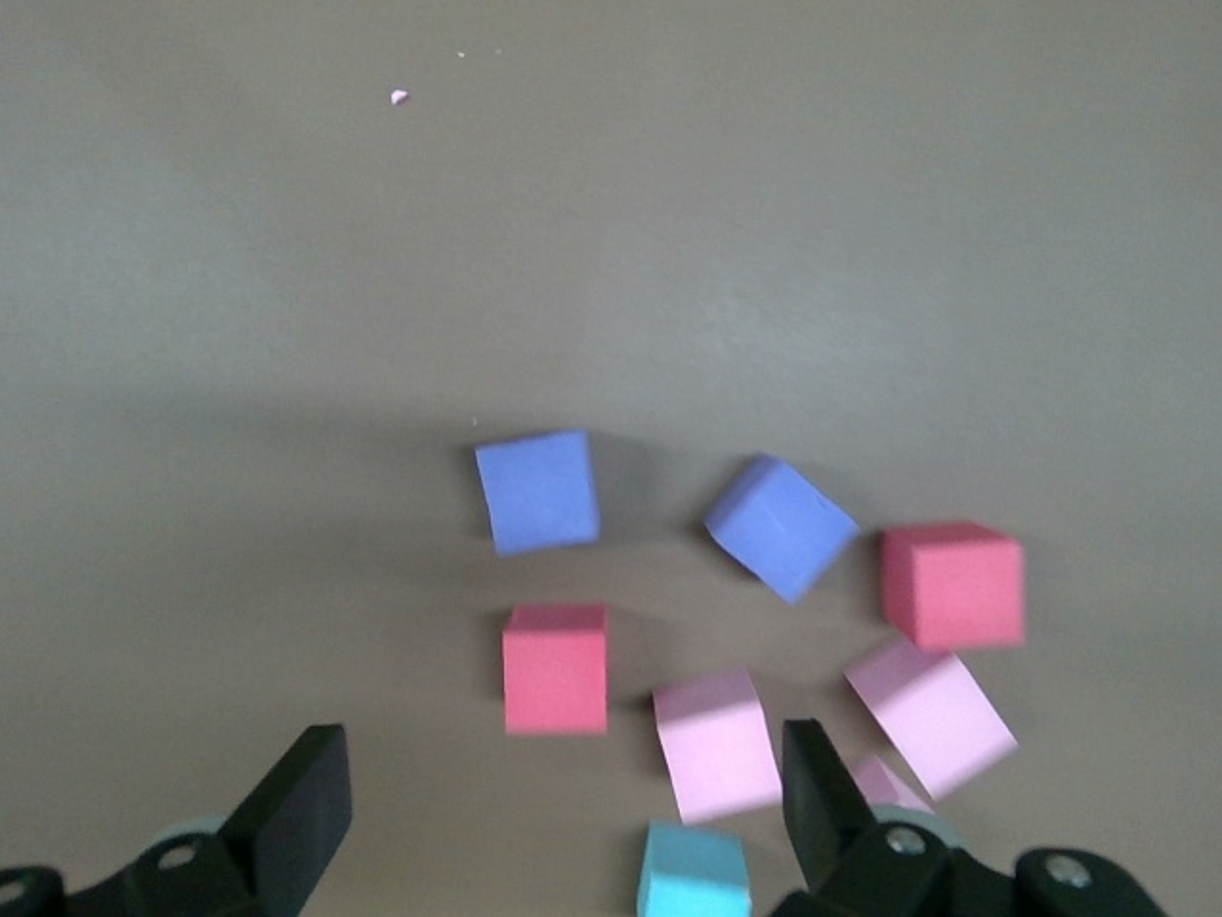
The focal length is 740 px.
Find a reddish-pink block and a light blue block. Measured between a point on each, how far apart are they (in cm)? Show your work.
Reddish-pink block: pixel (554, 644), depth ≈ 42.5 cm
Light blue block: pixel (774, 524), depth ≈ 41.7 cm
Offset across the image ≈ 14.3 cm
Depth offset = 42.5 - 41.7 = 0.8 cm
Distance = sqrt(offset across the image^2 + depth offset^2) = sqrt(14.3^2 + 0.8^2) = 14.3 cm
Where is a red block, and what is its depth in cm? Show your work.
Location: (951, 574)
Edge pixels: (883, 586), (1022, 586)
Span in pixels = 1022 - 883 = 139 px
Actual span ≈ 7.8 cm
Depth = focal length * actual span / span in pixels = 740 * 7.8 / 139 = 41.5 cm
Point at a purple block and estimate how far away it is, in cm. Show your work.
Location: (927, 702)
Edge pixels: (890, 738), (974, 681)
Span in pixels = sqrt((974 - 890)^2 + (738 - 681)^2) = 102 px
Actual span ≈ 5.8 cm
Depth = focal length * actual span / span in pixels = 740 * 5.8 / 102 = 42.1 cm
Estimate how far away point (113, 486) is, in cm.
47.6
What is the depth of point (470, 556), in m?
0.480
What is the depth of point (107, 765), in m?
0.495
